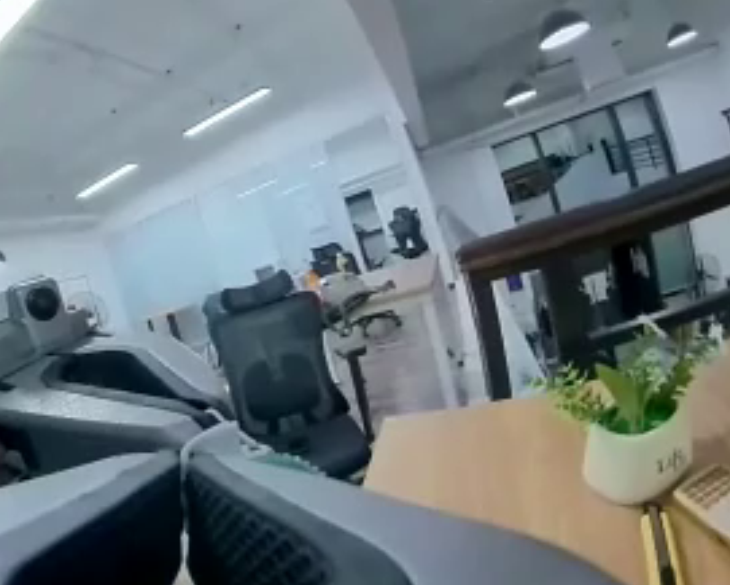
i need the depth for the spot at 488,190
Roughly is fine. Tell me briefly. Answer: From the lens, the spot at 488,190 is about 240in away.
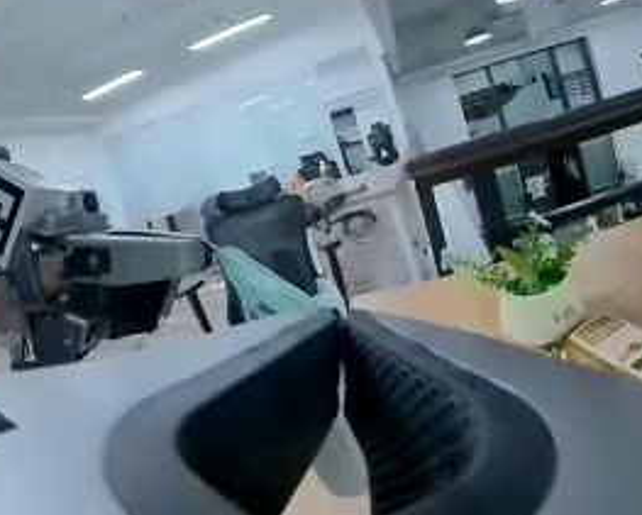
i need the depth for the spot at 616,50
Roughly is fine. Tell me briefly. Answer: From the lens, the spot at 616,50 is about 176in away.
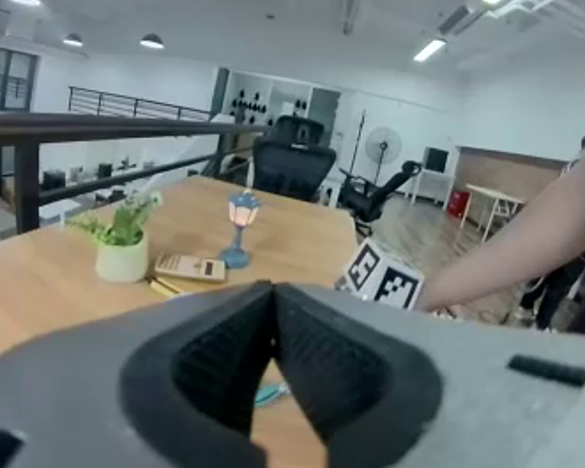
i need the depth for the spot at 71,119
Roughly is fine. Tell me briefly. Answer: From the lens, the spot at 71,119 is about 23in away.
